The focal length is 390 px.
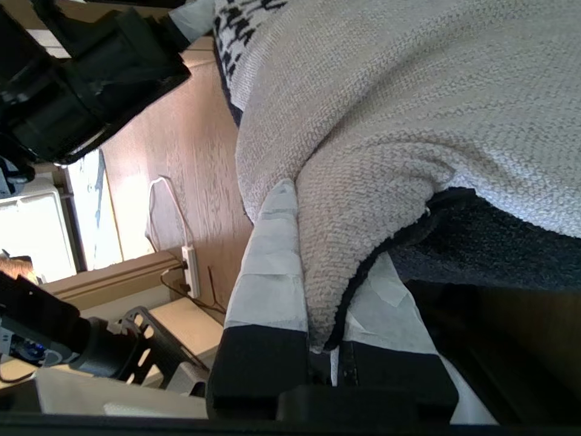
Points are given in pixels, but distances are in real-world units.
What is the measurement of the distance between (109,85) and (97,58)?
2.2 centimetres

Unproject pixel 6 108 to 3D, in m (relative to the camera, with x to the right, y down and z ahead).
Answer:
(-0.238, -0.092, 0.312)

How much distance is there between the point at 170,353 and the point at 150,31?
0.483 metres

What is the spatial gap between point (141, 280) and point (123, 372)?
1.072 m

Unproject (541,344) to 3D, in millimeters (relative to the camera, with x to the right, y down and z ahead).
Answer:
(366, 185, 577)

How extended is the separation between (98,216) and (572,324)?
3.071m

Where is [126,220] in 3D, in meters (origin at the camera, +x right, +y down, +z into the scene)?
(-1.021, 0.014, 2.365)

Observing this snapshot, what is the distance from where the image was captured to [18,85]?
298 millimetres

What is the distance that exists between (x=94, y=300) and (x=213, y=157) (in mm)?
809

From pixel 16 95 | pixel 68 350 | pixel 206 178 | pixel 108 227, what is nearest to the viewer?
pixel 16 95

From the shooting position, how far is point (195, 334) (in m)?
1.462

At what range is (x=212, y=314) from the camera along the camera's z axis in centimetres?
155.4

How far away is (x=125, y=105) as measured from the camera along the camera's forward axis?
342 mm

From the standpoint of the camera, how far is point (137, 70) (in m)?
0.325

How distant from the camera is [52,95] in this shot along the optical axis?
1.056ft

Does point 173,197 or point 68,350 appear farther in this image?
point 173,197

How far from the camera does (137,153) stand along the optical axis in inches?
75.32

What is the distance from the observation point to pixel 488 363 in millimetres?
416

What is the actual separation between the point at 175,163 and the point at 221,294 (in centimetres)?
56.2

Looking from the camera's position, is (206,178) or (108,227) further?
(108,227)

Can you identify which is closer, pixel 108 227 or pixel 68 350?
pixel 68 350

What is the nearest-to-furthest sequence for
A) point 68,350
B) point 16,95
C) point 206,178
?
point 16,95, point 68,350, point 206,178

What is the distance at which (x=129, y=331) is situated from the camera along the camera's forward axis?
2.143 ft
